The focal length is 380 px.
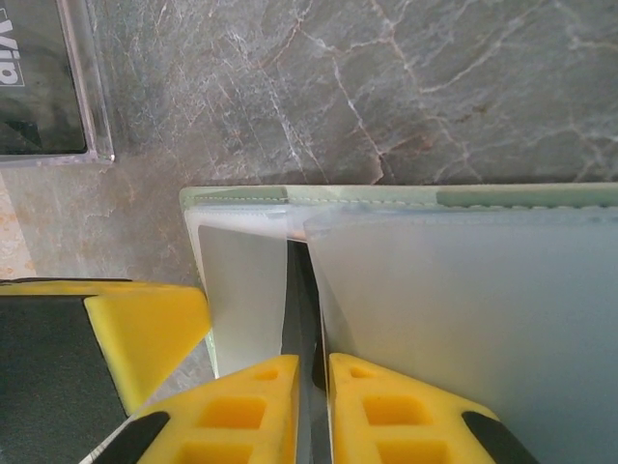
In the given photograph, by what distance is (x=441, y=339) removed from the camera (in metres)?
0.073

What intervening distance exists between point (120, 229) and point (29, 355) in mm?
115

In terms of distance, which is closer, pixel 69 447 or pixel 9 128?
pixel 69 447

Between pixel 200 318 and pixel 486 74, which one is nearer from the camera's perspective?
pixel 486 74

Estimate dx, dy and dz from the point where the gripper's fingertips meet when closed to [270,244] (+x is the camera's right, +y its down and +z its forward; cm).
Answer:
(-1.2, -3.1, 0.9)

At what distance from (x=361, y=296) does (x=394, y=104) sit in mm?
41

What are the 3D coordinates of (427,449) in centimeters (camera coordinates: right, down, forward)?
(1.8, 3.4, 5.7)

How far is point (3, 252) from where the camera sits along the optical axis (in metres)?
0.514

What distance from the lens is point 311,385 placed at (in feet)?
0.324

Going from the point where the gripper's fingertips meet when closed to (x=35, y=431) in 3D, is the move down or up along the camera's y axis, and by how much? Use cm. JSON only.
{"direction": "down", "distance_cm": 1.7}

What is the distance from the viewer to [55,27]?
159 mm

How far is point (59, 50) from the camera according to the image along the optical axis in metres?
0.162

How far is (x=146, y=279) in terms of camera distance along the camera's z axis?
197 mm

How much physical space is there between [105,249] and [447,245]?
22.5 centimetres

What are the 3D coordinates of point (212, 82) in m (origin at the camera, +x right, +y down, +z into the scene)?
(-0.030, -0.043, 0.111)

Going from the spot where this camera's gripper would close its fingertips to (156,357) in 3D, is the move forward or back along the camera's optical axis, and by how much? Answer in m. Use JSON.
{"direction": "forward", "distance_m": 0.020}

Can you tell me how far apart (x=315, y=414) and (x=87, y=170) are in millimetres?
193

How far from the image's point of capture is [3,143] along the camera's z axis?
17.2 cm

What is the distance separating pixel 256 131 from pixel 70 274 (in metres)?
0.309

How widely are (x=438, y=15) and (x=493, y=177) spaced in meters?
0.029

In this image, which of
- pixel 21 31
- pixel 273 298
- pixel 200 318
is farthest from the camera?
pixel 21 31

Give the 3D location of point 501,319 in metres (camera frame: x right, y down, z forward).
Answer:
(0.032, 0.015, 0.064)

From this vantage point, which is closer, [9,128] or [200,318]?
[200,318]

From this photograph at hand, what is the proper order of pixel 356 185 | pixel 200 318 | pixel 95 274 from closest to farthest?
pixel 356 185 < pixel 200 318 < pixel 95 274

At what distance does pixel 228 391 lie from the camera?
0.071 meters

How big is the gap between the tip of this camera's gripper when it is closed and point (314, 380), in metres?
0.006

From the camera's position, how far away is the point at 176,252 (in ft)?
0.530
